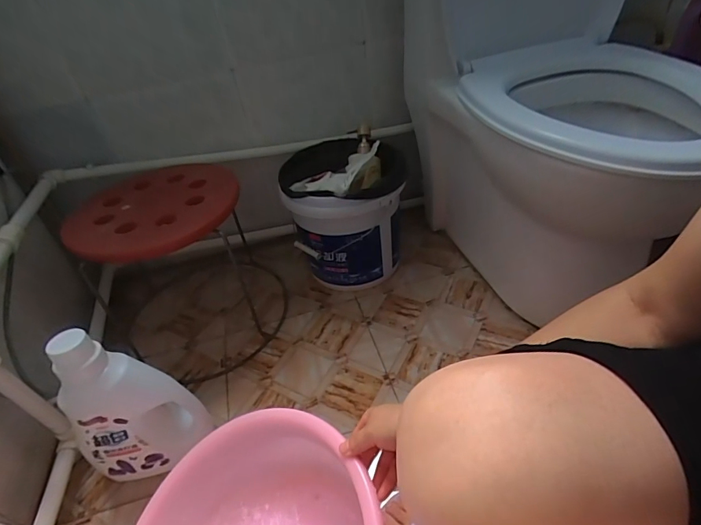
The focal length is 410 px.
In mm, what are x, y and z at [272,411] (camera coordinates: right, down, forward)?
(-105, 200, 544)

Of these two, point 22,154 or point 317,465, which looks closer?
point 317,465

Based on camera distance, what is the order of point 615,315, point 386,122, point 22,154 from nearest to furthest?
point 615,315, point 22,154, point 386,122

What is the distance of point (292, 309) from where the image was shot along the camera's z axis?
90.8cm

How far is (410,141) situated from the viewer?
957mm

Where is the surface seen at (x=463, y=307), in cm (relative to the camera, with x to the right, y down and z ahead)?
(24.1, 9.5, 86.4)

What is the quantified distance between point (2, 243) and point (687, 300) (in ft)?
2.878

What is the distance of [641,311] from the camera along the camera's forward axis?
0.334 meters

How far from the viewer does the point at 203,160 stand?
90.2cm

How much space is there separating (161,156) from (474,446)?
90.5 centimetres

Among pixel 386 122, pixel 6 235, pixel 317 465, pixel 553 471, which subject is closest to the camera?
pixel 553 471

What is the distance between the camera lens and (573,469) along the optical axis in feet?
0.562

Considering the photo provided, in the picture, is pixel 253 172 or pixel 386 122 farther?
pixel 386 122

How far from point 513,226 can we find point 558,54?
349 millimetres

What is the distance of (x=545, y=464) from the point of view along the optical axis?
0.170 metres

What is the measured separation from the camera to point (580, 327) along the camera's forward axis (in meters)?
0.364

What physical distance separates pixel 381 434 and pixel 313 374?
1.243 ft

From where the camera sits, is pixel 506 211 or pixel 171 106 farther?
pixel 171 106

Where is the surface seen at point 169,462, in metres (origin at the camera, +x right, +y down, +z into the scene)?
(-0.285, 0.316, 0.640)

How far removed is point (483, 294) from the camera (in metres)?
0.885

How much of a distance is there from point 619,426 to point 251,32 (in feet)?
3.003

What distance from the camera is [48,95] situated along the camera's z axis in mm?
754

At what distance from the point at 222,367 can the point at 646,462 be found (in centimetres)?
74.3
